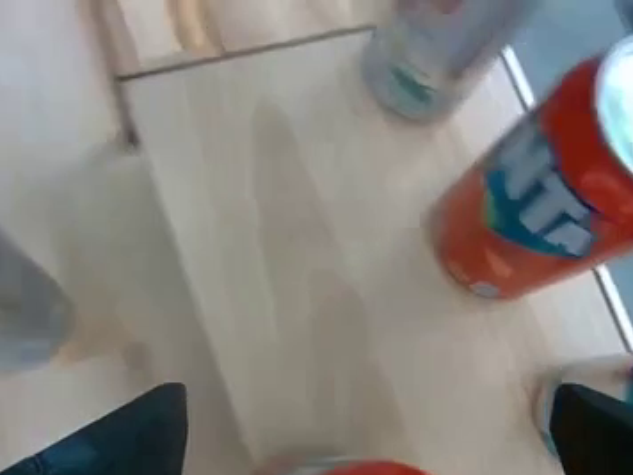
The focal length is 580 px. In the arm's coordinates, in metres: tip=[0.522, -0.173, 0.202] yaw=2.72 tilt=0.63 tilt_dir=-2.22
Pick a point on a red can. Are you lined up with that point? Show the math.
Red can: at (621, 161)
Going straight down, the gripper lands at: (300, 441)
Offset right in the picture ≈ 0.079 m
Offset up in the picture ≈ 0.075 m
Picture right, in the arm's axes = (cos(yaw), sin(yaw)) = (cos(2.72), sin(2.72)) = (-0.912, 0.409)
Picture up, in the arm's axes = (-sin(yaw), cos(yaw)) = (-0.409, -0.912)
Move = offset right × picture right + offset up × picture up = 0.079 × (-0.912, 0.409) + 0.075 × (-0.409, -0.912) = (-0.103, -0.036) m
Goal = tip + move = (0.522, -0.173) + (-0.103, -0.036) = (0.419, -0.209) m
Length of the move = √((-0.103)² + (-0.036)²) = 0.109 m
Lined up (within 0.02 m)? 0.109 ≥ 0.02, so no
